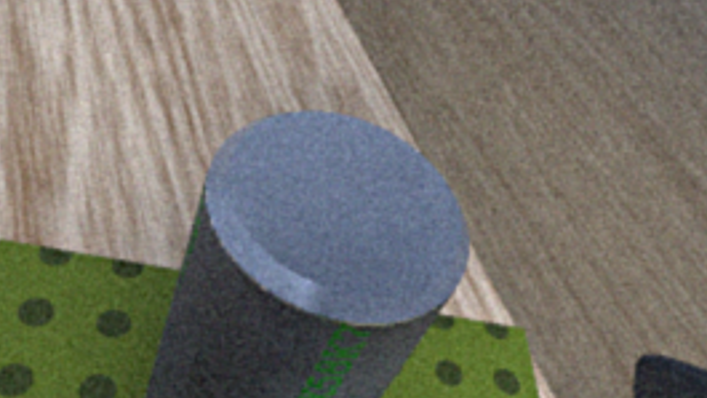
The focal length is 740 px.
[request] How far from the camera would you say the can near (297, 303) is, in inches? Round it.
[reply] The can near (297, 303) lies at roughly 6 inches from the camera.
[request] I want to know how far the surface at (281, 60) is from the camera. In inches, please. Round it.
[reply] The surface at (281, 60) is at a depth of 16 inches.
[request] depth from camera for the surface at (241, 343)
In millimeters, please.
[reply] In camera coordinates, the surface at (241, 343) has a depth of 170 millimeters.
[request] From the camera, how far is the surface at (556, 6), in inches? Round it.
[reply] The surface at (556, 6) has a depth from the camera of 85 inches.
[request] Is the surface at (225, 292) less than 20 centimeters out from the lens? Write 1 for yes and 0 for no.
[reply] 1
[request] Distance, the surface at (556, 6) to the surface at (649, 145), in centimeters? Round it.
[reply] Measured point to point, the surface at (556, 6) and the surface at (649, 145) are 59 centimeters apart.
